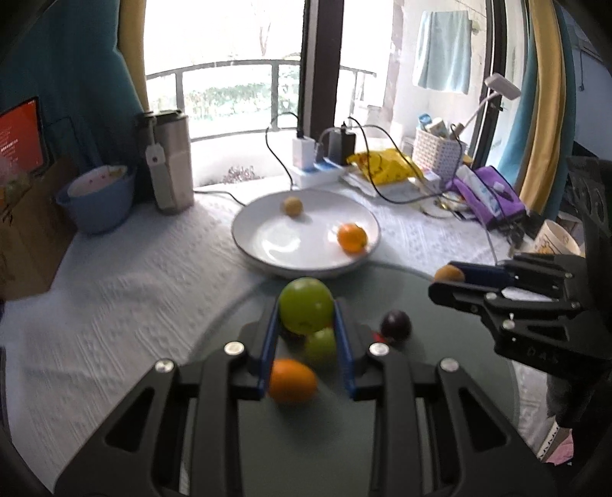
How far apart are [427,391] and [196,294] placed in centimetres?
22.0

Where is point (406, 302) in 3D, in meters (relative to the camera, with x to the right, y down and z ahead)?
(0.105, 0.058, 0.221)

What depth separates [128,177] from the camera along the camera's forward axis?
26.9 centimetres

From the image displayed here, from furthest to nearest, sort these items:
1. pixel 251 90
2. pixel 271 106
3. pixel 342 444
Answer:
pixel 271 106 > pixel 251 90 > pixel 342 444

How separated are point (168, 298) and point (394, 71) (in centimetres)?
237.9

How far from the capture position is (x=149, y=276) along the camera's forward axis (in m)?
0.228

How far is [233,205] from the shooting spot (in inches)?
14.25

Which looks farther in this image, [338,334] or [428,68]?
[428,68]

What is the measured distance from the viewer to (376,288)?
23.7 cm

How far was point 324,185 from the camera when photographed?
42.8cm

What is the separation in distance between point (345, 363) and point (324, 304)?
38 millimetres

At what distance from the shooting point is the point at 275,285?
0.236m

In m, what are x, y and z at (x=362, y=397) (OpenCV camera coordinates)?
(0.019, 0.050, 0.065)

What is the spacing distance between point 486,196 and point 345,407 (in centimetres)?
43.0

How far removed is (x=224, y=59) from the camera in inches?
49.17

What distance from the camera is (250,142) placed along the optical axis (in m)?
1.663

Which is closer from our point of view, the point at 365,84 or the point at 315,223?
the point at 315,223

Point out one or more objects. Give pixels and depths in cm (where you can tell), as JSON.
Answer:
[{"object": "green apple", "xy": [305, 305], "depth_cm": 10.9}, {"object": "dark round glass mat", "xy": [344, 440]}]
